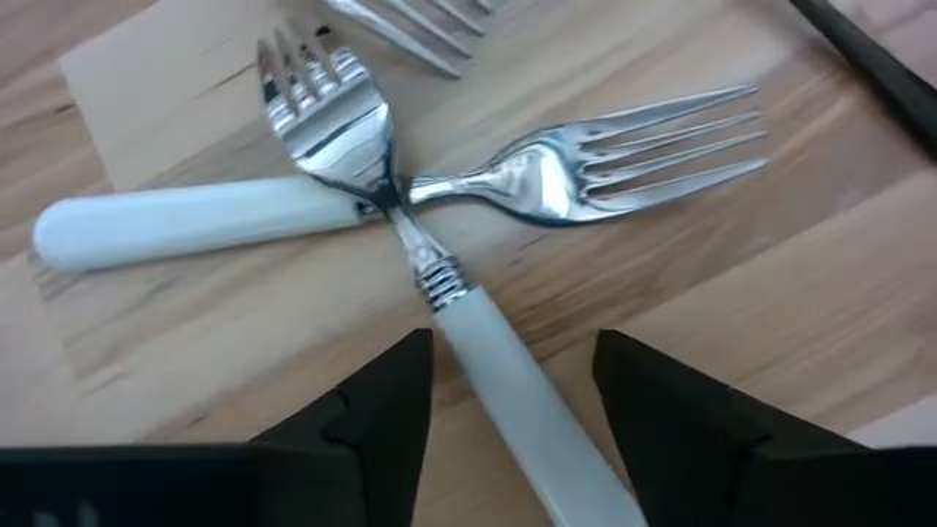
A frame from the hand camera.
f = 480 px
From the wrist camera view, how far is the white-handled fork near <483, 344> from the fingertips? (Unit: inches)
0.4 inches
